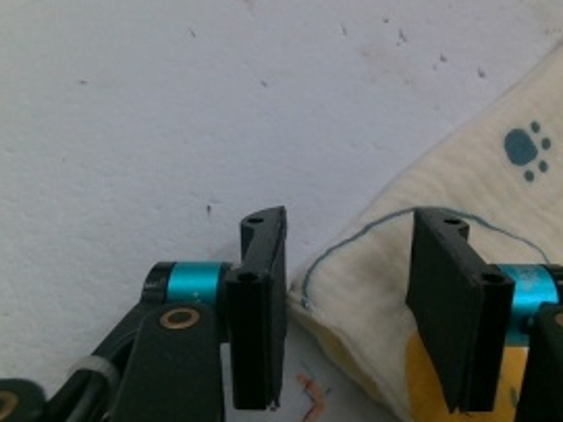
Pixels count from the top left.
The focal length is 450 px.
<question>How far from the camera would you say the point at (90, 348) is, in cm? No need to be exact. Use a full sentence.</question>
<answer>As far as I can tell, the point at (90, 348) is 10 centimetres from the camera.</answer>
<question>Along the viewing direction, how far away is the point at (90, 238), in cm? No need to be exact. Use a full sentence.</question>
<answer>The point at (90, 238) has a depth from the camera of 12 centimetres.</answer>
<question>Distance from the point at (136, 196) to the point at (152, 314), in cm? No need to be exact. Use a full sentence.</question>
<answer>Measured point to point, the point at (152, 314) and the point at (136, 196) are 6 centimetres apart.</answer>
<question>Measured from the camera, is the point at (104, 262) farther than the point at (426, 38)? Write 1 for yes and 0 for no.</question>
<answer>0</answer>
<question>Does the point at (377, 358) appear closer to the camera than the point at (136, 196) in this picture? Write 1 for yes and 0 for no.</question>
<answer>1</answer>
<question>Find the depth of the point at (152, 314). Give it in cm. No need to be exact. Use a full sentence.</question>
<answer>Measured from the camera, the point at (152, 314) is 7 centimetres away.</answer>
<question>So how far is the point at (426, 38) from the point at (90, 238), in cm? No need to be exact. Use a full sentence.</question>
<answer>The real-world distance between the point at (426, 38) and the point at (90, 238) is approximately 13 centimetres.</answer>
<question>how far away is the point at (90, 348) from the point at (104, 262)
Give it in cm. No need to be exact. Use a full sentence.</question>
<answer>distance from the point at (104, 262) to the point at (90, 348) is roughly 2 centimetres</answer>
